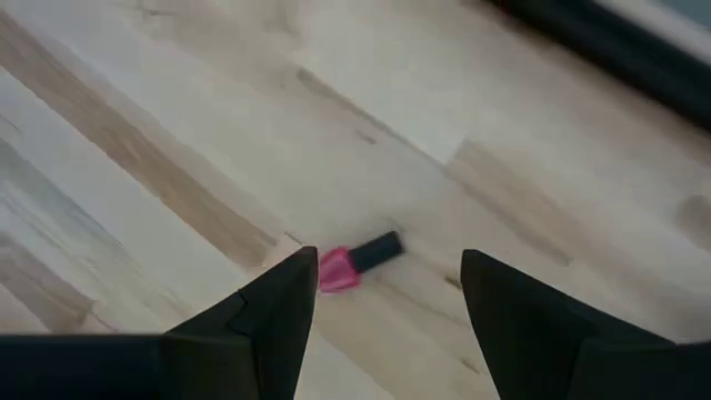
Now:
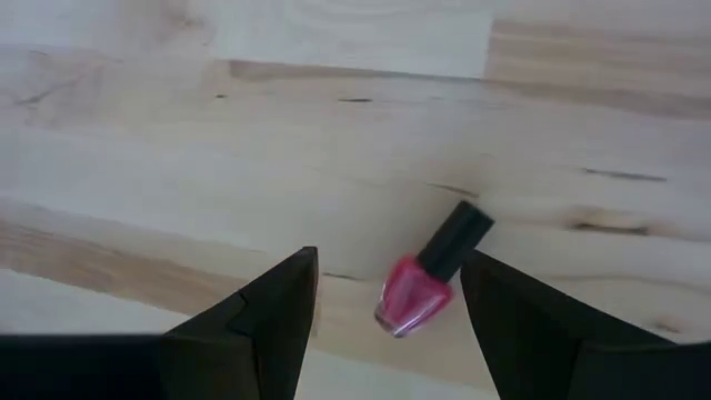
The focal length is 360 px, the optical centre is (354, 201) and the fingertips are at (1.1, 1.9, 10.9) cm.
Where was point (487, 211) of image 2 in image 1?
[404, 244]
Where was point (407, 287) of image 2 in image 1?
[334, 265]
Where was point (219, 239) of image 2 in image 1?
[230, 175]
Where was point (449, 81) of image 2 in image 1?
[426, 159]
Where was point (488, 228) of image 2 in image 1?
[398, 254]
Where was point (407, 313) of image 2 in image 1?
[325, 281]
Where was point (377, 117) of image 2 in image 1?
[372, 155]
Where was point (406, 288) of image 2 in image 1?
[333, 266]
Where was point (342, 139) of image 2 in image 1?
[344, 157]
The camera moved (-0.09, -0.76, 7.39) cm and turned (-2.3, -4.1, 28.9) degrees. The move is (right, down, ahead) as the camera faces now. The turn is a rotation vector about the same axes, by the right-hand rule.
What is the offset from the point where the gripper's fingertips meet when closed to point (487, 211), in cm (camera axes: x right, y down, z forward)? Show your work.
Same point in image 1: (404, 244)
Lens distortion: small
Corrected for the turn = (404, 244) rotated by (2.3, 4.1, -28.9) degrees = (441, 194)
Shift in x = 441 - 487 = -46 px
Pixels from centre = 441 - 354 = 87 px
Depth = (focal length · move right - pixels from centre · move ahead) / shift = (360 · (-0.09) - 87 · 7.39) / (-46) = (-32.4 - 642.93) / (-46) = -675.33 / (-46) = 14.7 cm
Right of the camera = (x - centre x) · depth / focal length = (487 - 354) · 14.7 / 360 = 5.4 cm
Down from the camera = (y - centre y) · depth / focal length = (211 - 201) · 14.7 / 360 = 0.4 cm
From the fingertips = (right, down, depth) - fingertips = (5.4, 0.4, 14.7) - (1.1, 1.9, 10.9) = (4.3, -1.5, 3.8) cm
Between the fingers? no
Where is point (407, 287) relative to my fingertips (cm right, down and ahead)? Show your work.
Same point in image 1: (334, 265)
Lens distortion: small
Corrected for the turn = (334, 265) rotated by (2.3, 4.1, -28.9) degrees = (388, 246)
Shift in y = 246 - 287 = -41 px
Pixels from centre = 246 - 201 = 45 px
Depth = (focal length · move down - pixels from centre · move ahead) / shift = (360 · (-0.76) - 45 · 7.39) / (-41) = (-273.6 - 332.55) / (-41) = -606.15 / (-41) = 14.8 cm
Right of the camera = (x - centre x) · depth / focal length = (407 - 354) · 14.8 / 360 = 2.2 cm
Down from the camera = (y - centre y) · depth / focal length = (287 - 201) · 14.8 / 360 = 3.5 cm
From the fingertips = (right, down, depth) - fingertips = (2.2, 3.5, 14.8) - (1.1, 1.9, 10.9) = (1.1, 1.6, 3.9) cm
Between the fingers? no
